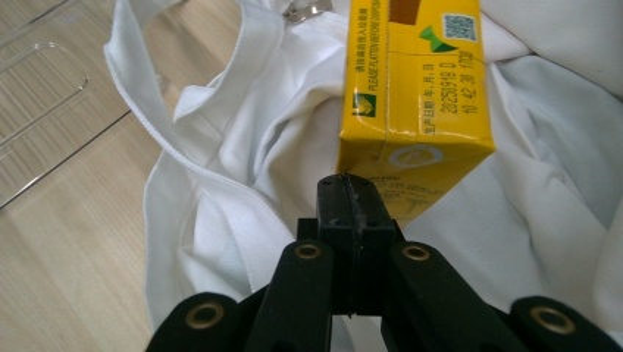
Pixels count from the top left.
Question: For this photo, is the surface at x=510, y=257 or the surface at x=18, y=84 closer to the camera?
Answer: surface at x=510, y=257

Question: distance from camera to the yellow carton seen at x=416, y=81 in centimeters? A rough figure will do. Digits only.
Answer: 9

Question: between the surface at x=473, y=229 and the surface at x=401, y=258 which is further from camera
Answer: surface at x=473, y=229

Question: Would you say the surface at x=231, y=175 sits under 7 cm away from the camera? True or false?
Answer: false

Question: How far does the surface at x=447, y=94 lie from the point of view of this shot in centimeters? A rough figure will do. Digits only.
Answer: 8

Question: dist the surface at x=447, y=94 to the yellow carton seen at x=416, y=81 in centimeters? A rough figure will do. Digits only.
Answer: 1

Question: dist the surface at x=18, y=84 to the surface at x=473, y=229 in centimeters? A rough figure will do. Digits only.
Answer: 31

